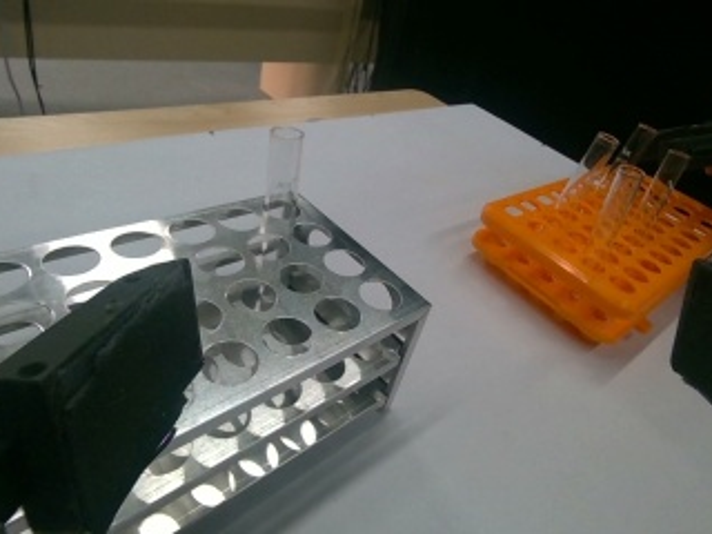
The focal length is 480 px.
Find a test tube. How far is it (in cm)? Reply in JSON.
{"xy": [285, 150], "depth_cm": 21.2}
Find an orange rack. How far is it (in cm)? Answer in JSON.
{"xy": [601, 283], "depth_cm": 30.2}
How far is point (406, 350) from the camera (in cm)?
21.9
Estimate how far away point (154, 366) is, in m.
0.075
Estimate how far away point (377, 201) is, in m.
0.413
